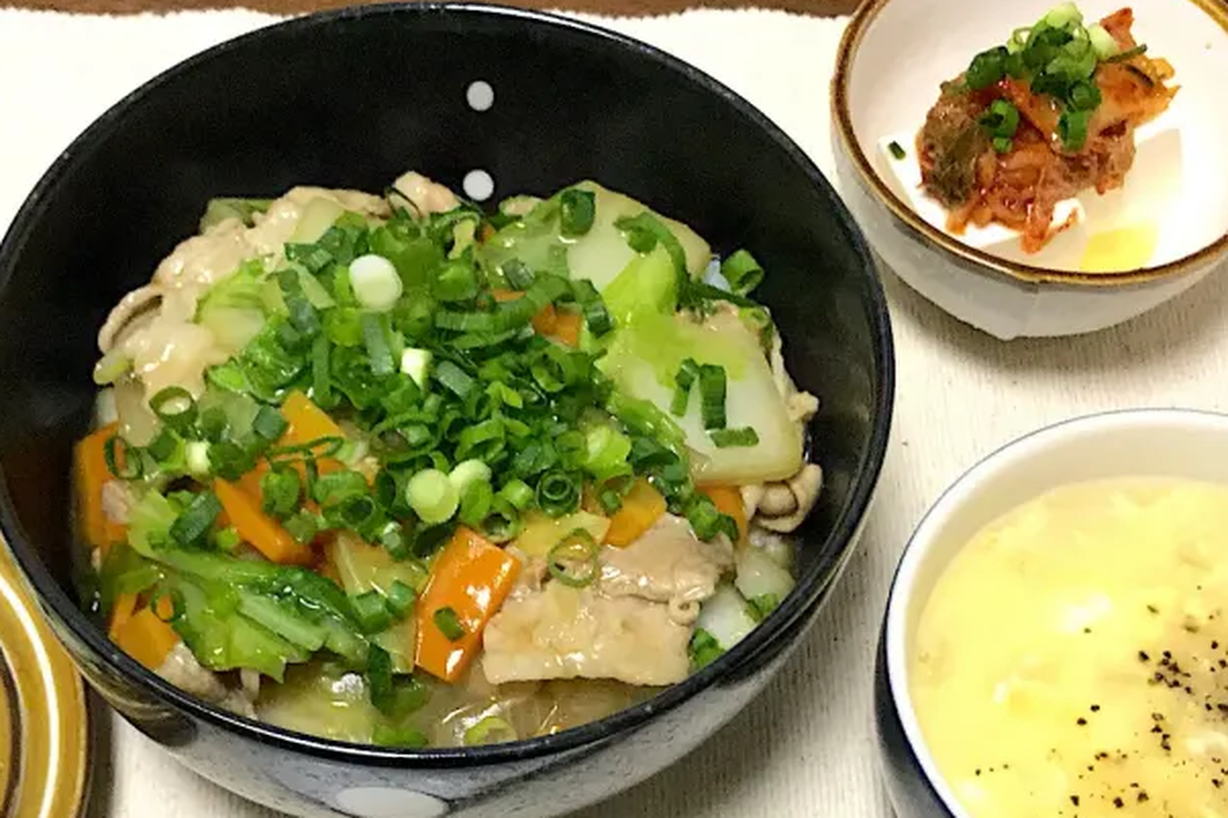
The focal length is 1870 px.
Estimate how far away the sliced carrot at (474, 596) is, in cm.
33.5
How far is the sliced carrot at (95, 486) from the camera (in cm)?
36.6
